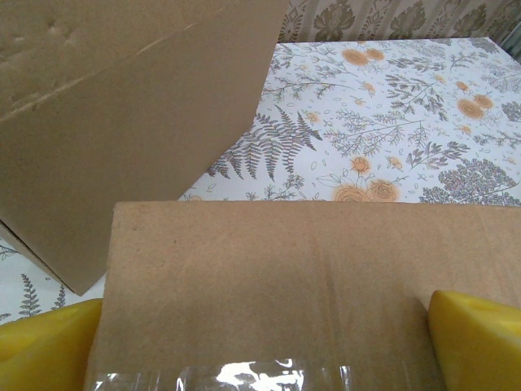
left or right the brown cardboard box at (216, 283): left
